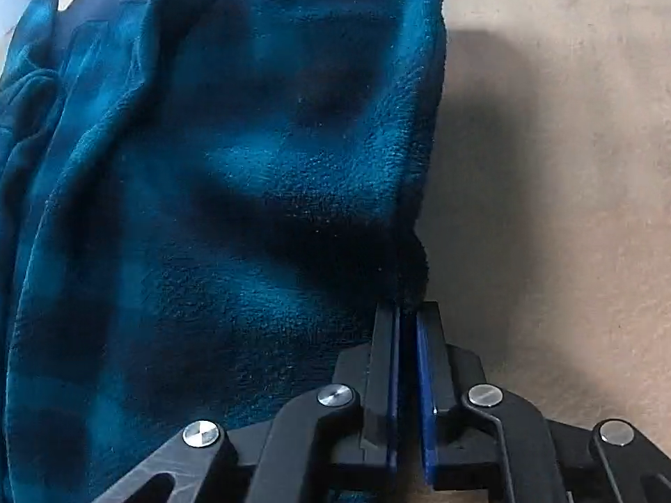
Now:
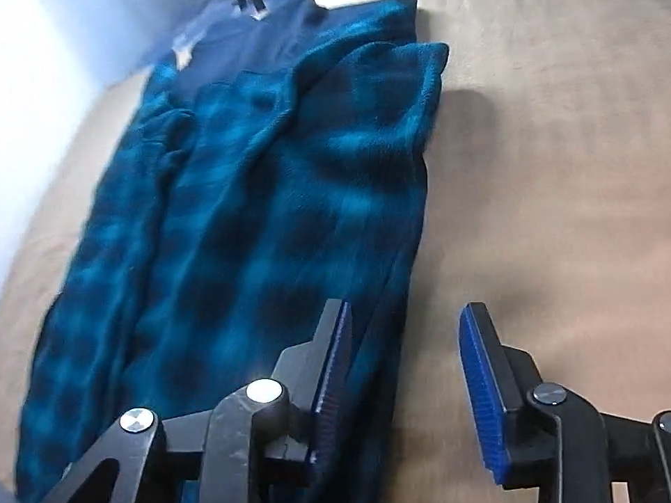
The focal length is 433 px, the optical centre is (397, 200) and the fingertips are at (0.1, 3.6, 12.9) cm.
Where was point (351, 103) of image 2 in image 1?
[253, 64]
